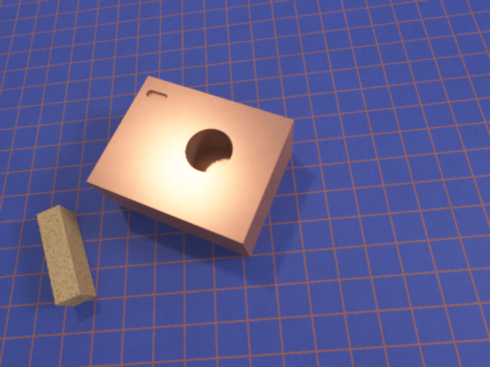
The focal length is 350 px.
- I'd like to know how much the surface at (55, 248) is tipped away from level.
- 0 degrees
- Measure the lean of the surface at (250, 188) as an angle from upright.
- 90 degrees
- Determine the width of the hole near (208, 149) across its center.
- 36mm
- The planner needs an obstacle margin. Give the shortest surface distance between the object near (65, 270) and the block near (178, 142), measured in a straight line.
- 39mm
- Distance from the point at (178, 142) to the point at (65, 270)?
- 131mm
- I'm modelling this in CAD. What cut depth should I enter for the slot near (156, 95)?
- 3mm
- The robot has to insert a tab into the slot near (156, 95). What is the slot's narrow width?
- 7mm
